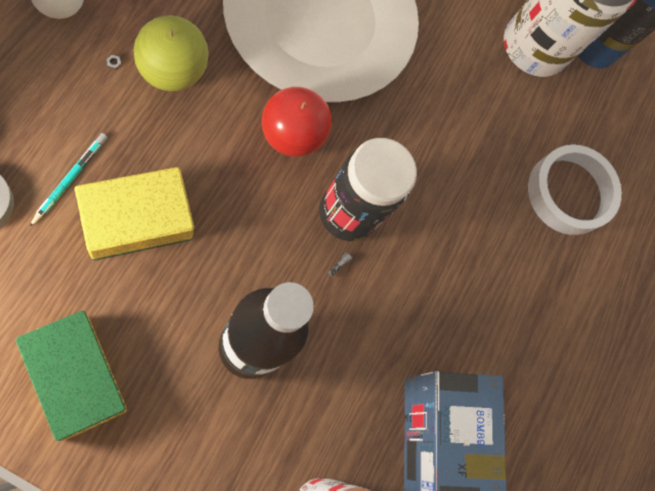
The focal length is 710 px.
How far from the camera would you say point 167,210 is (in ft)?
2.126

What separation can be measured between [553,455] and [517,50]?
16.88 inches

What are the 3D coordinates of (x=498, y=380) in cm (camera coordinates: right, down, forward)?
(14.9, 11.7, 62.9)

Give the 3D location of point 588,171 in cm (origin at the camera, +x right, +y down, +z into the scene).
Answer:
(28.7, -8.2, 80.1)

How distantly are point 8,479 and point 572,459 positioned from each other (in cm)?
111.3

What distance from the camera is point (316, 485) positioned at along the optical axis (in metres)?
0.608

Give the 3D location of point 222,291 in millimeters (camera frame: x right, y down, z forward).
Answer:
(-101, 44, 680)

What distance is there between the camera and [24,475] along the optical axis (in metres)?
0.602

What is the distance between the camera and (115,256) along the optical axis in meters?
0.664

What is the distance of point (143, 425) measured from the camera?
24.96 inches

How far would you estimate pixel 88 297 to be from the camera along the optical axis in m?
0.651

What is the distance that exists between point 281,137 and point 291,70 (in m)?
0.102

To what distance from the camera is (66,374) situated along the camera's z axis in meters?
0.595

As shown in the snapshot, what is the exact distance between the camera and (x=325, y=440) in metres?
0.666

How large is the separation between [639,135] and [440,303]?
0.318 m

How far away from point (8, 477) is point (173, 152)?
0.982m

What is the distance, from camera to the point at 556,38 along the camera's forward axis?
746 millimetres

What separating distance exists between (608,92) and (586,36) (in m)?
0.122
